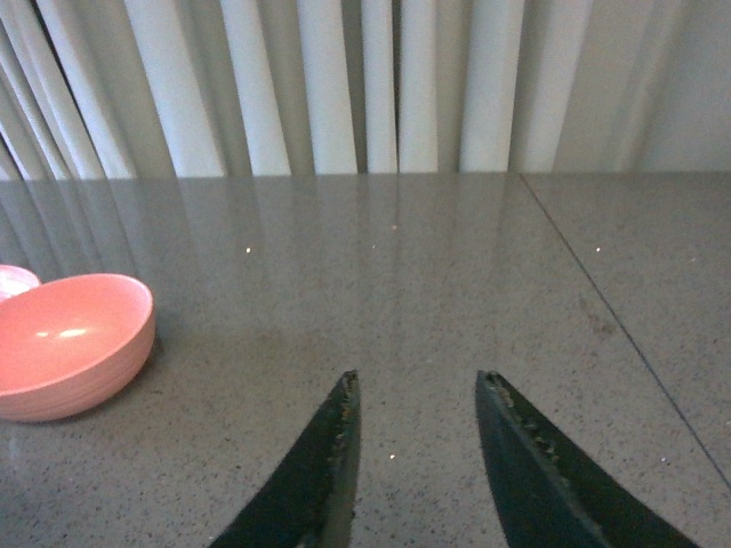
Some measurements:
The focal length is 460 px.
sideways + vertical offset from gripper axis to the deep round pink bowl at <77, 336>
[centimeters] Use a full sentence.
In the tool frame, pointing the fingers straight at the deep round pink bowl at <77, 336> calls for a shift of 25.1 cm to the left and 16.1 cm down.
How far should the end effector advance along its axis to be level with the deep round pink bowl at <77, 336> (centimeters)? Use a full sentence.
The fingertips would draw even with the deep round pink bowl at <77, 336> after a forward move of 22.7 cm.
